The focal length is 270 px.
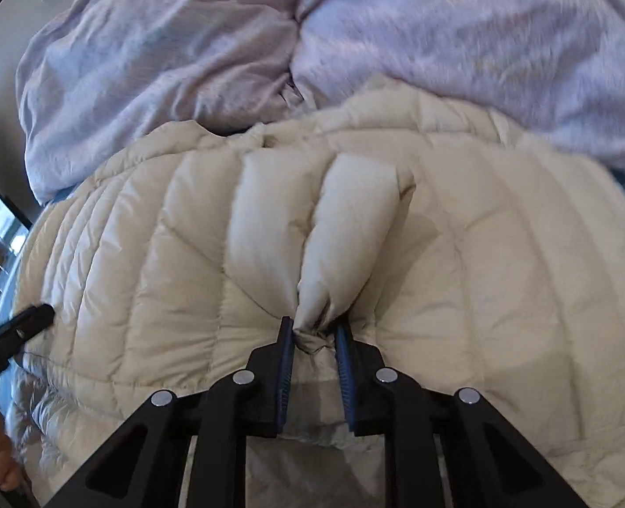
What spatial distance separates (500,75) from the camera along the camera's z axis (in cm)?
15.3

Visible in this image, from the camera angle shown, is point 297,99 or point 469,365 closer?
point 469,365

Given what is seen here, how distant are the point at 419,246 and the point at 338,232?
1.97 inches

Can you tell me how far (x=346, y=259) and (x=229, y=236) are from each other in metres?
0.056

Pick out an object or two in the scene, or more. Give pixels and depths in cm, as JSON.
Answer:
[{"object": "sleeve", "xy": [351, 234], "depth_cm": 10.1}]

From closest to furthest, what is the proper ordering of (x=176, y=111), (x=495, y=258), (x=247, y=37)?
(x=495, y=258), (x=247, y=37), (x=176, y=111)

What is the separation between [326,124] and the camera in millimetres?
202

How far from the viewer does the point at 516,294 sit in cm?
10.1

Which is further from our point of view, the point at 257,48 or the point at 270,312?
the point at 257,48

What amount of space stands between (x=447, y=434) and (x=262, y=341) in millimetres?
81

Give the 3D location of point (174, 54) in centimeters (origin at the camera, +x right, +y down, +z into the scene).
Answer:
(-15.4, -22.3, 21.3)

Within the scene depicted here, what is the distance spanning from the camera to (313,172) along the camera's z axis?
4.72 inches

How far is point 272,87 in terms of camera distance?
24.5 centimetres

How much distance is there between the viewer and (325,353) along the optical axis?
10.9cm

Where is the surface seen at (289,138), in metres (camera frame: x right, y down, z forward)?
(-0.018, -0.092, 0.205)

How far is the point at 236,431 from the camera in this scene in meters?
0.057

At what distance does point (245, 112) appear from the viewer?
0.815 feet

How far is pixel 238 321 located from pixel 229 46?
267mm
